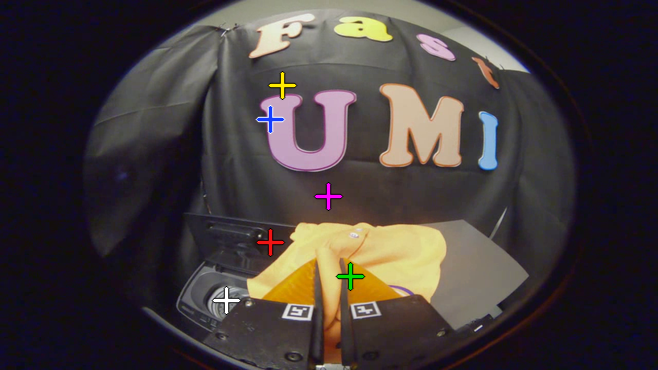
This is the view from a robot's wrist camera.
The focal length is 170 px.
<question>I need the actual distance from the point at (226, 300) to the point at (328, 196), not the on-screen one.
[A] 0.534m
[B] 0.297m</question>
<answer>A</answer>
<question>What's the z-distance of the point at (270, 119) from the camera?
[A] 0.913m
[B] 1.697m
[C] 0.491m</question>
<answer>C</answer>
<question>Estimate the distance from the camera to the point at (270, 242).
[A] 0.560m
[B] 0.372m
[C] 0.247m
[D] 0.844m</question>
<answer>B</answer>
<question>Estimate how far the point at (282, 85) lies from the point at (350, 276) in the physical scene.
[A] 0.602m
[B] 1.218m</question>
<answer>A</answer>
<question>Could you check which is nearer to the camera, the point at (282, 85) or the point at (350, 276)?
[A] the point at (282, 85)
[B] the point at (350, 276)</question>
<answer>B</answer>
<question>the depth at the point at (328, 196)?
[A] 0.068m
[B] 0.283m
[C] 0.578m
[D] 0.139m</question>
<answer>C</answer>
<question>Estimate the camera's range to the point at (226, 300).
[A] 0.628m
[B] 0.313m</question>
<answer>B</answer>
